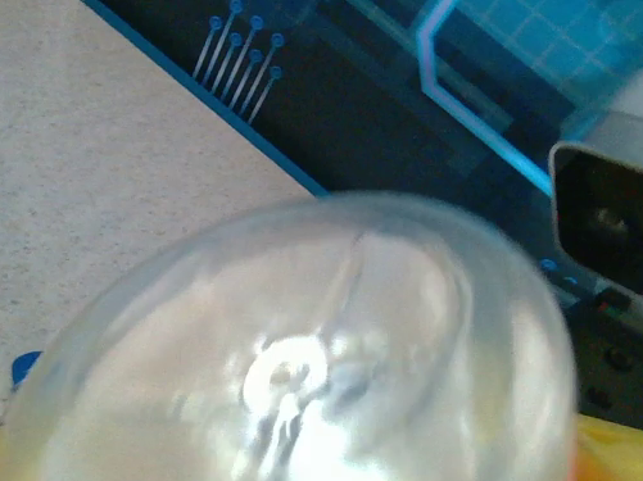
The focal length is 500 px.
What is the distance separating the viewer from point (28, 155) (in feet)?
1.70

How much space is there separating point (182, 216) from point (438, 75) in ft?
1.12

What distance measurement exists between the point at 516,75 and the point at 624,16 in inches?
4.28

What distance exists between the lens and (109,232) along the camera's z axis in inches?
20.13

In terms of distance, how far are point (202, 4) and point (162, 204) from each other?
31.0 centimetres

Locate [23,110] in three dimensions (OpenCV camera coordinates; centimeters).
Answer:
(-33.4, -14.5, 55.2)

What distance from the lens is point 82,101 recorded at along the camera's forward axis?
1.983 feet

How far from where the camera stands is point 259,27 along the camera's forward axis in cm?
66.7

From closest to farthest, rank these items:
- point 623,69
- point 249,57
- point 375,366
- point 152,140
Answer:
point 375,366 < point 623,69 < point 152,140 < point 249,57

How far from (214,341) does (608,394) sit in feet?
0.36

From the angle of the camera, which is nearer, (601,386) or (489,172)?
(601,386)

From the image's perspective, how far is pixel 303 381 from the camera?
6.3cm

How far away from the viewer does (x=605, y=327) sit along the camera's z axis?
0.13m

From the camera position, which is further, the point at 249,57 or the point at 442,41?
the point at 249,57

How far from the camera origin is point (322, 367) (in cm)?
6.5

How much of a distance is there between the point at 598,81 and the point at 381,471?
57.7 centimetres

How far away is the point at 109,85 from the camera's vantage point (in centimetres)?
64.5

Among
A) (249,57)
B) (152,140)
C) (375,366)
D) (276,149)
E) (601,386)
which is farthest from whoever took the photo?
(276,149)

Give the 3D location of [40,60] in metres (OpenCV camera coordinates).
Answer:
(-0.348, -0.223, 0.610)

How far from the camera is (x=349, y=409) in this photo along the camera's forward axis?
0.204ft

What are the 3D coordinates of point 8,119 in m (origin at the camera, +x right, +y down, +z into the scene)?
(-0.341, -0.131, 0.535)
